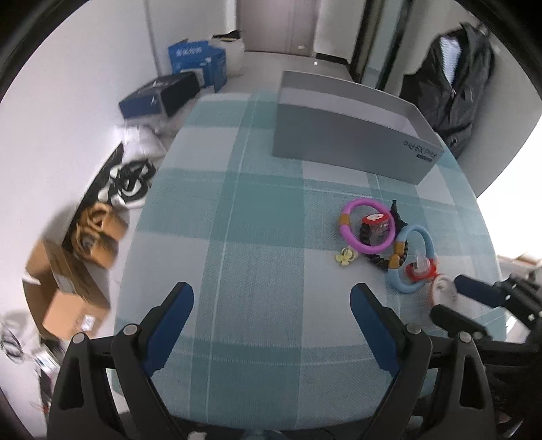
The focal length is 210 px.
Question: Please report the distance between the lens and the point at 324,297.
Answer: 14.4 centimetres.

Question: Please report the distance between the lens and the point at 99,245.
Answer: 48.9 centimetres.

Question: Please report the distance between the lens and the point at 139,192.
Answer: 61.2 centimetres.

Question: Please report the distance between the lens and the point at 234,279.
Answer: 14.6 centimetres.

Question: Please report the distance between the lens and the point at 155,132.
Answer: 78.4 centimetres.

Question: Please report the distance between the lens and the point at 216,345.
Answer: 12.3 centimetres.

Question: depth from camera for the point at 424,310
Answer: 13.8 centimetres.

